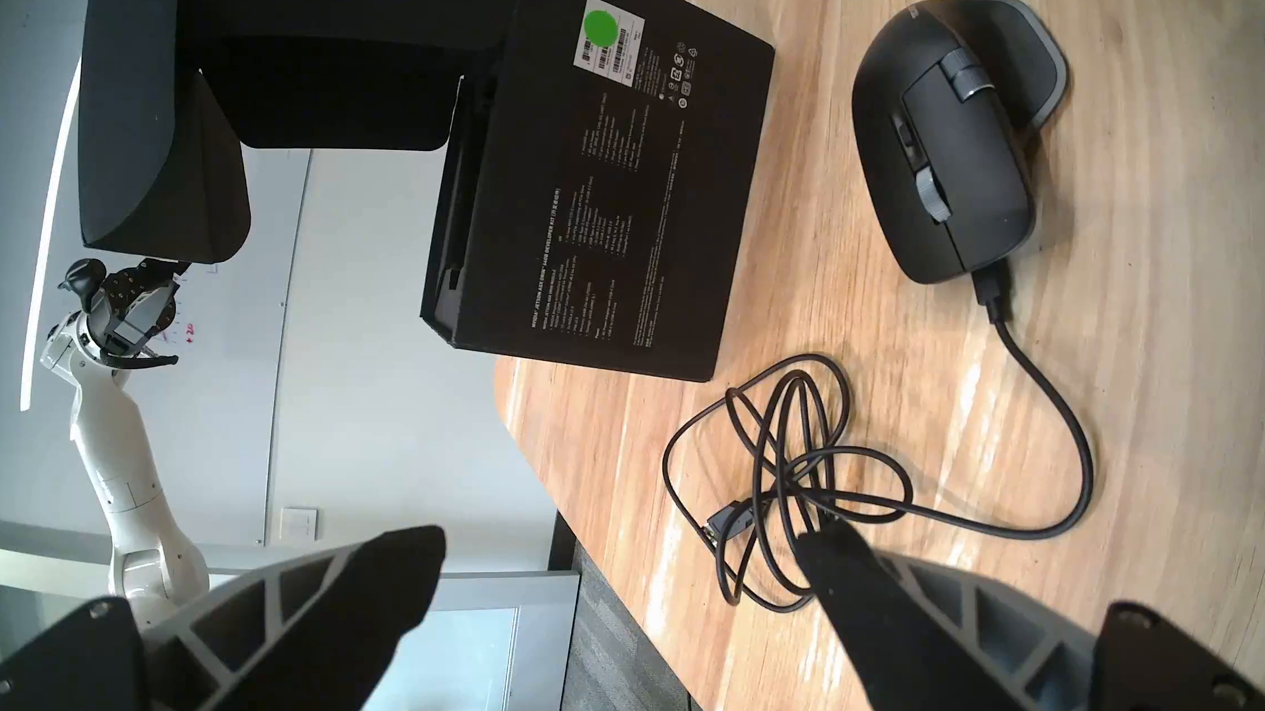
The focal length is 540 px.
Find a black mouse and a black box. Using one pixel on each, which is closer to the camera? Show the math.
Black mouse: at (960, 79), depth ≈ 15.5 cm
Black box: at (596, 179), depth ≈ 27.7 cm
Compare the depths: 15.5 < 27.7
Closer: black mouse
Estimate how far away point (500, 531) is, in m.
2.248
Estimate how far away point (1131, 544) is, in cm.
13.1
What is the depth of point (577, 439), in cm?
51.3
